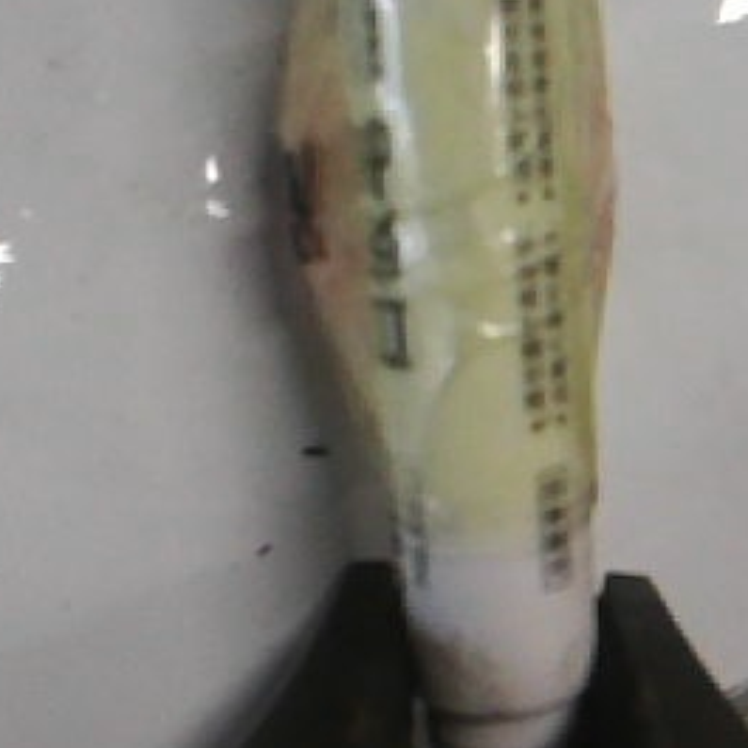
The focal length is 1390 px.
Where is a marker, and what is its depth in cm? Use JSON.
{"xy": [447, 125], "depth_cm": 8.5}
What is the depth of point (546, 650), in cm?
9.4
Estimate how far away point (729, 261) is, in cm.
13.8
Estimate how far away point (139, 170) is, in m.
0.111
